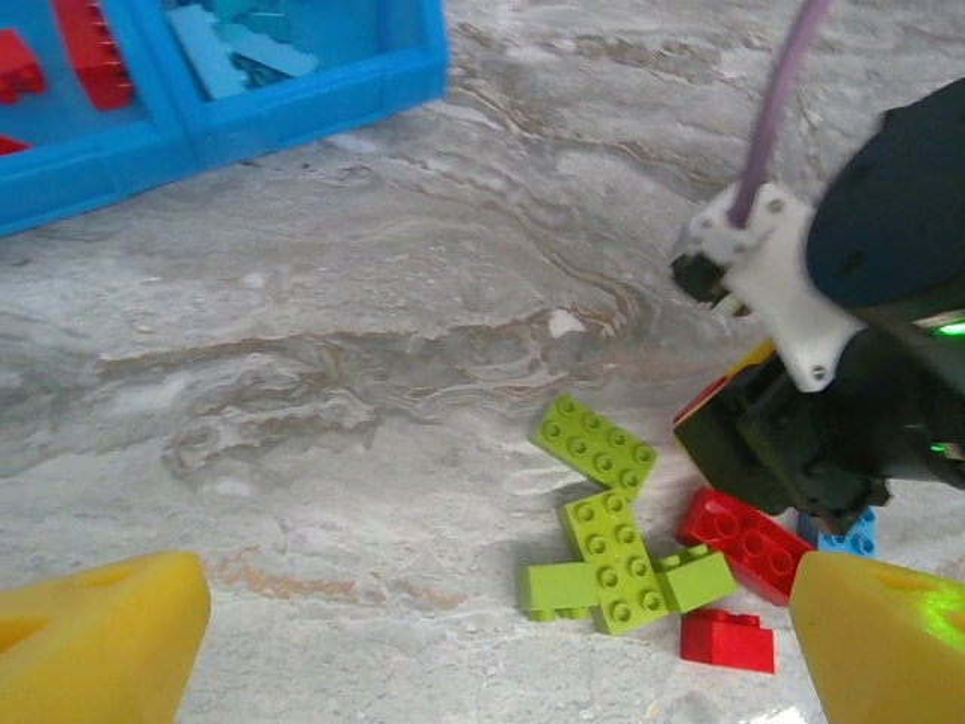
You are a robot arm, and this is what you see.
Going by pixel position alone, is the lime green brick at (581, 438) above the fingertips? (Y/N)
Y
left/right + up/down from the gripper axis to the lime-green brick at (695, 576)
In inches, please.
right by 4 inches and down by 6 inches
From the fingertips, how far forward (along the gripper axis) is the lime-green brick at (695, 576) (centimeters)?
about 14 centimeters
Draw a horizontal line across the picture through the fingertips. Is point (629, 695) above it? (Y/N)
N
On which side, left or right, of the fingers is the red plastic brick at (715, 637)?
right
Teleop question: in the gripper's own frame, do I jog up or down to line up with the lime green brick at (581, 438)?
down
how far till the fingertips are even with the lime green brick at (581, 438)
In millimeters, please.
about 199 millimeters
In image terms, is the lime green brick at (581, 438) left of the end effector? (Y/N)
N
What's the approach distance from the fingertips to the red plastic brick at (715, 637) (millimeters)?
about 121 millimeters
